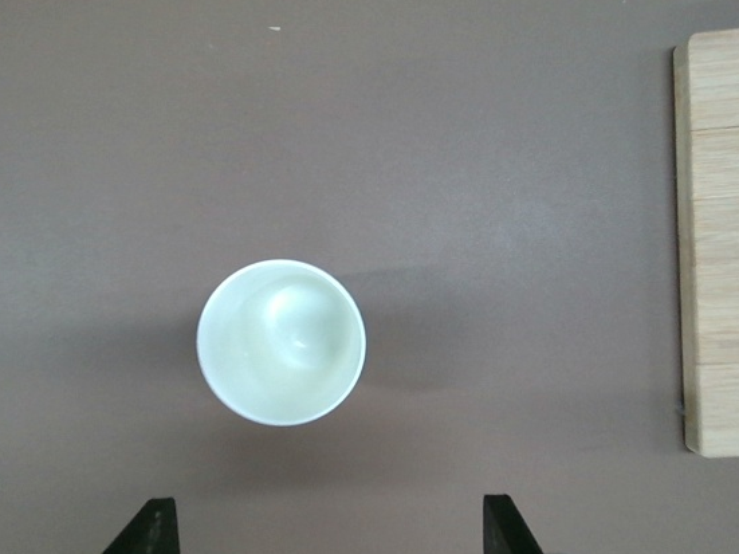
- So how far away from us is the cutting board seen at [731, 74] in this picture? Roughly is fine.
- About 282 mm.
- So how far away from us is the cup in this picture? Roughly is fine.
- About 312 mm.
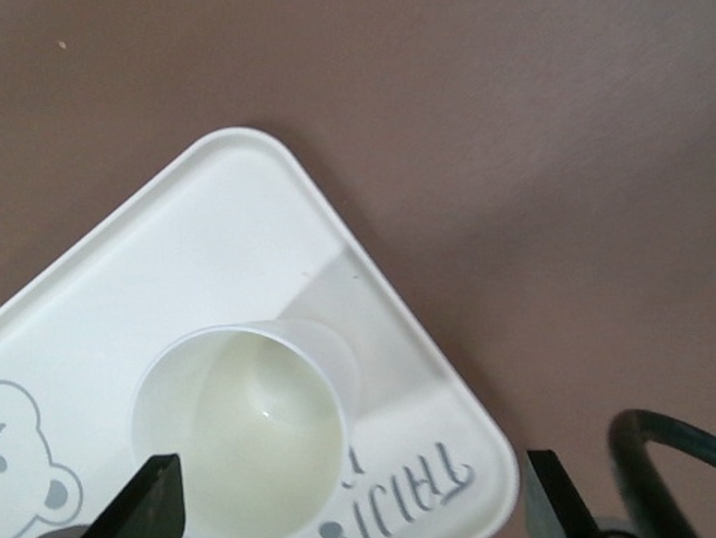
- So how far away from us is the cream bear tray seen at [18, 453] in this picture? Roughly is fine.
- About 296 mm.
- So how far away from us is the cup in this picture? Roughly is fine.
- About 268 mm.
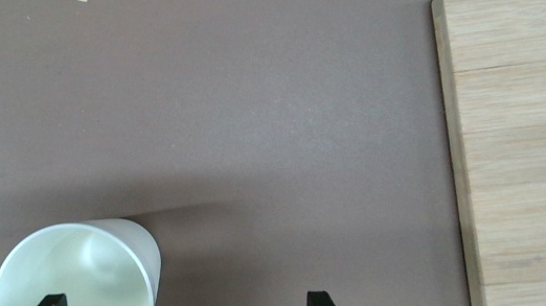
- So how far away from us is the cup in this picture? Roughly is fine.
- About 266 mm.
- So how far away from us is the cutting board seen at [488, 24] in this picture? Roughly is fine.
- About 247 mm.
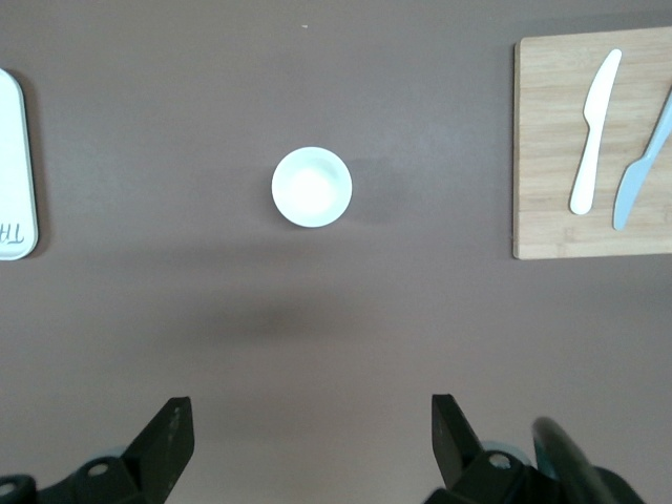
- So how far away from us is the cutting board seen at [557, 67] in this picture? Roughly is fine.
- About 429 mm.
